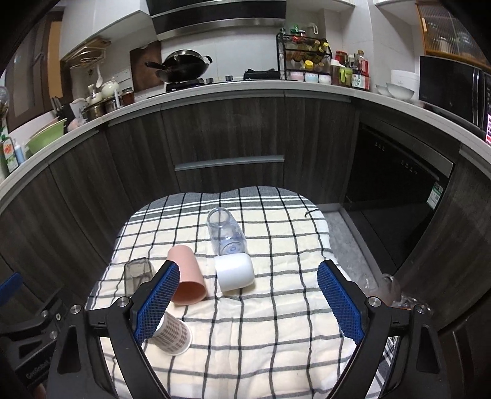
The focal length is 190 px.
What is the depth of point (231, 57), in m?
1.034
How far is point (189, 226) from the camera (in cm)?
49.6
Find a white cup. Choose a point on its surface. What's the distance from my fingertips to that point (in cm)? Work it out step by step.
Where the fingertips would meet: pixel (249, 262), depth ≈ 12.9 cm
White cup: pixel (234, 273), depth ≈ 31.1 cm
Forward = object depth - fingertip depth = 31.1 - 12.9 = 18.2 cm
Right of the fingertips ≈ -2.5 cm
Down from the fingertips ≈ 7.1 cm
Total distance = sqrt(forward^2 + right^2 + down^2) = sqrt(18.2^2 + (-2.5)^2 + 7.1^2) = 19.7 cm
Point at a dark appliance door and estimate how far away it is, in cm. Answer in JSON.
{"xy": [396, 184], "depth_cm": 59.5}
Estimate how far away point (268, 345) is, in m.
0.249
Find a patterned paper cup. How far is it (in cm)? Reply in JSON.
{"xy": [172, 334], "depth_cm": 21.7}
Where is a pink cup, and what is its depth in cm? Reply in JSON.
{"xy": [186, 277], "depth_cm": 29.1}
